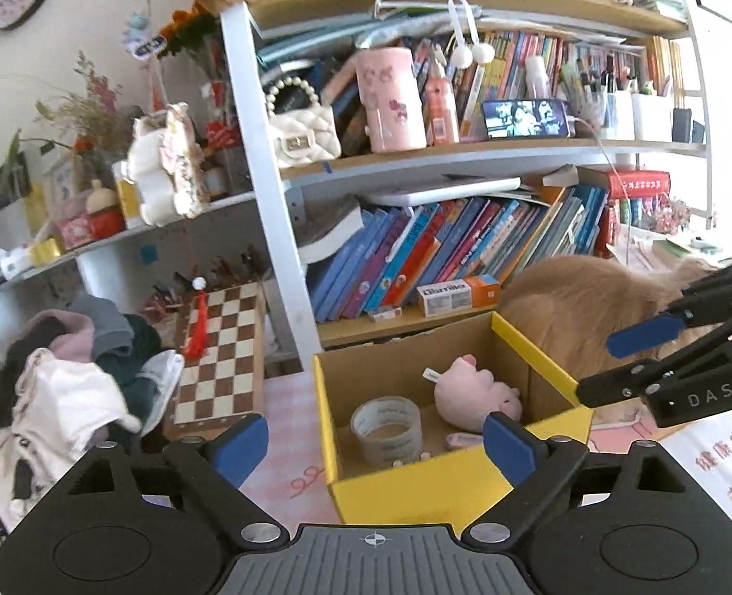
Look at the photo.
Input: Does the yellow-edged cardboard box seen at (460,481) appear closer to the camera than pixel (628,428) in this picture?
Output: Yes
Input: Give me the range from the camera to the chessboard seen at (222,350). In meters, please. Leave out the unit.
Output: 0.564
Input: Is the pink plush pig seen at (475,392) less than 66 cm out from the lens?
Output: Yes
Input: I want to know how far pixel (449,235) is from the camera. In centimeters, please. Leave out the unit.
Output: 69.4
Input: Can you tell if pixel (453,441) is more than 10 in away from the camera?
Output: Yes
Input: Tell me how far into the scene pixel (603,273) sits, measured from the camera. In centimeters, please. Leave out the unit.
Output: 46.1
